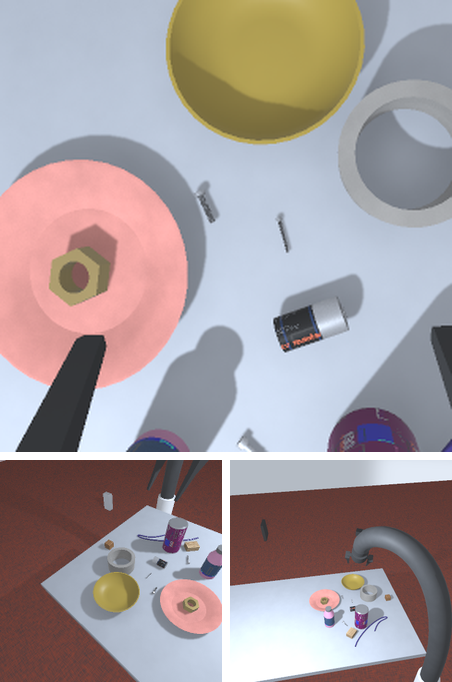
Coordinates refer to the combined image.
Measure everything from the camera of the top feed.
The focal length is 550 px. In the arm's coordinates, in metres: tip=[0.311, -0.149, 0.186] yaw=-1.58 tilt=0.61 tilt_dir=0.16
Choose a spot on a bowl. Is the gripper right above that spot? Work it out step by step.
Bowl: pixel (264, 44)
Spot straight below the gripper: (315, 248)
Offset right in the image ≈ -0.033 m
Offset up in the image ≈ 0.159 m
Image right, in the arm's axes = (cos(yaw), sin(yaw)) = (cos(-1.58), sin(-1.58)) = (-0.009, -1.000)
Image up, in the arm's axes = (-sin(yaw), cos(yaw)) = (1.000, -0.009)
Move = offset right × image right + offset up × image up = -0.033 × (-0.009, -1.000) + 0.159 × (1.000, -0.009) = (0.159, 0.032) m
Goal = tip + move = (0.311, -0.149) + (0.159, 0.032) = (0.470, -0.117) m
Length of the move = √(0.159² + 0.032²) = 0.162 m
Lined up (within 0.02 m)? 0.162 ≥ 0.02, so no
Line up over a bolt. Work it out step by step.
Bolt: pixel (204, 204)
Spot straight below the gripper: (315, 248)
Offset right in the image ≈ -0.084 m
Offset up in the image ≈ 0.036 m
Image right, in the arm's axes = (cos(yaw), sin(yaw)) = (cos(-1.58), sin(-1.58)) = (-0.009, -1.000)
Image up, in the arm's axes = (-sin(yaw), cos(yaw)) = (1.000, -0.009)
Move = offset right × image right + offset up × image up = -0.084 × (-0.009, -1.000) + 0.036 × (1.000, -0.009) = (0.037, 0.084) m
Goal = tip + move = (0.311, -0.149) + (0.037, 0.084) = (0.348, -0.065) m
Length of the move = √(0.037² + 0.084²) = 0.092 m
Lined up before the move (within 0.02 m)? 0.092 ≥ 0.02, so no
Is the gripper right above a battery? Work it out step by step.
Battery: pixel (310, 324)
Spot straight below the gripper: (315, 248)
Offset right in the image ≈ -0.004 m
Offset up in the image ≈ -0.052 m
Image right, in the arm's axes = (cos(yaw), sin(yaw)) = (cos(-1.58), sin(-1.58)) = (-0.009, -1.000)
Image up, in the arm's axes = (-sin(yaw), cos(yaw)) = (1.000, -0.009)
Move = offset right × image right + offset up × image up = -0.004 × (-0.009, -1.000) + (-0.052) × (1.000, -0.009) = (-0.052, 0.004) m
Goal = tip + move = (0.311, -0.149) + (-0.052, 0.004) = (0.259, -0.145) m
Length of the move = √((-0.052)² + 0.004²) = 0.052 m
Lined up (within 0.02 m)? 0.052 ≥ 0.02, so no
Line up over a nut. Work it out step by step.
Nut: pixel (65, 277)
Spot straight below the gripper: (315, 248)
Offset right in the image ≈ -0.195 m
Offset up in the image ≈ -0.018 m
Image right, in the arm's axes = (cos(yaw), sin(yaw)) = (cos(-1.58), sin(-1.58)) = (-0.009, -1.000)
Image up, in the arm's axes = (-sin(yaw), cos(yaw)) = (1.000, -0.009)
Move = offset right × image right + offset up × image up = -0.195 × (-0.009, -1.000) + (-0.018) × (1.000, -0.009) = (-0.016, 0.195) m
Goal = tip + move = (0.311, -0.149) + (-0.016, 0.195) = (0.295, 0.046) m
Length of the move = √((-0.016)² + 0.195²) = 0.196 m
Lined up before the move (within 0.02 m)? 0.196 ≥ 0.02, so no
